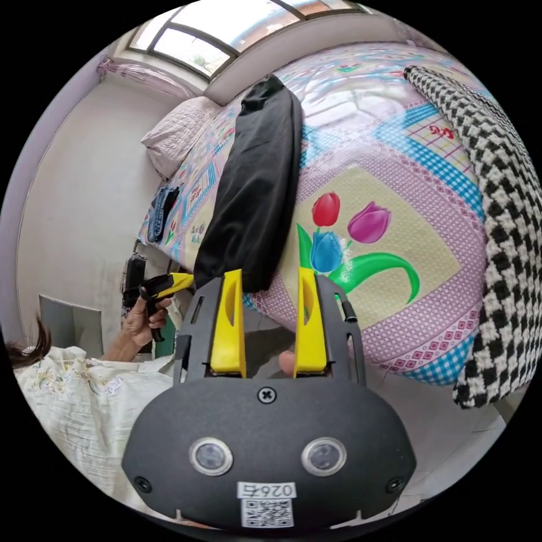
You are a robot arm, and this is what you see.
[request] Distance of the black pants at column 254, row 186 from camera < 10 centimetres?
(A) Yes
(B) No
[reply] B
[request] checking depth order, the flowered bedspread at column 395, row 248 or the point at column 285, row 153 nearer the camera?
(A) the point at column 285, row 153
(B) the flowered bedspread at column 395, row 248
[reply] B
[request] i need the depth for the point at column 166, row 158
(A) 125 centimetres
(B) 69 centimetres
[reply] A
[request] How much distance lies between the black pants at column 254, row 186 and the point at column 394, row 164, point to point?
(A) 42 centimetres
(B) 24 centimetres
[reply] B
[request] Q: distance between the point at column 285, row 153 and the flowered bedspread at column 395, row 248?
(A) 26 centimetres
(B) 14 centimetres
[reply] A
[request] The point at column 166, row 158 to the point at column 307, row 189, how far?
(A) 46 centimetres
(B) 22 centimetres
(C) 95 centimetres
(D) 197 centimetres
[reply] D
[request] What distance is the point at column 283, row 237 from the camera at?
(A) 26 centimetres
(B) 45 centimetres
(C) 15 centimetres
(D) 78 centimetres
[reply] A
